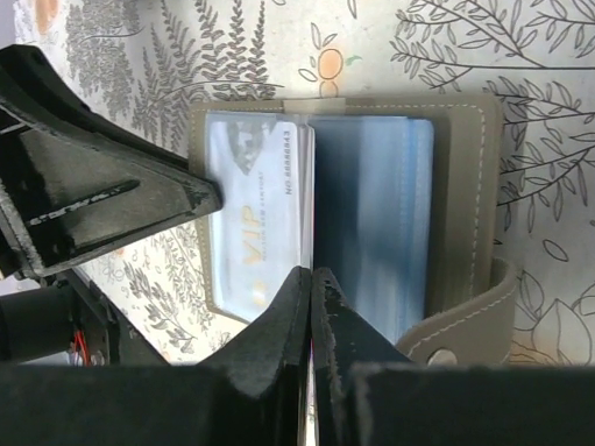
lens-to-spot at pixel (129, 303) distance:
38.1 cm
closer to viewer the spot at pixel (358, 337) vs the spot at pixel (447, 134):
the spot at pixel (358, 337)
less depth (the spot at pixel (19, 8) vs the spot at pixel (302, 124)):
the spot at pixel (302, 124)
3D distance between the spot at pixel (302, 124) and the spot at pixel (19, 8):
49.6 cm
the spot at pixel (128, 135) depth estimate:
24.1 cm
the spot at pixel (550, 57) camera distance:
12.1 cm
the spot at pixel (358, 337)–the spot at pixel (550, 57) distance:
8.5 cm
